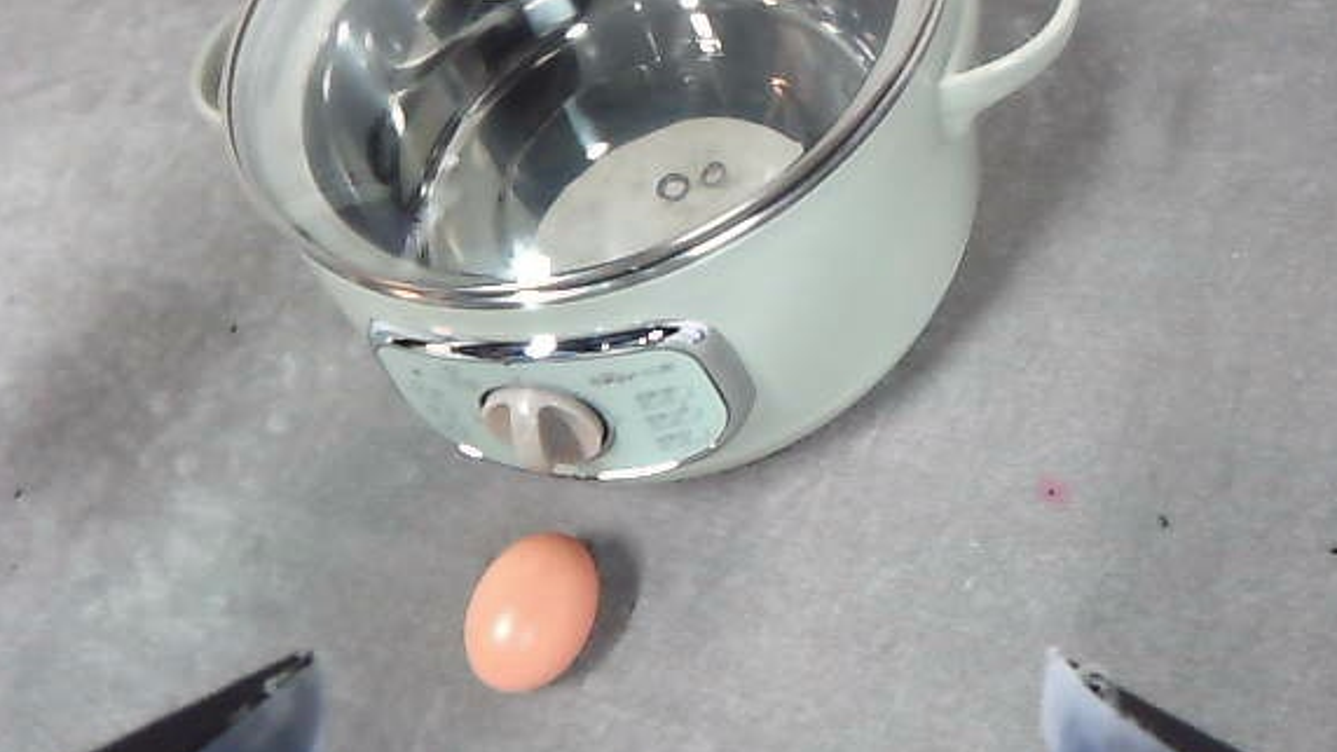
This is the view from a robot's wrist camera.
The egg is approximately 0.043 m in width.
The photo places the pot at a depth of 0.450 m.
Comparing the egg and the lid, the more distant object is the lid.
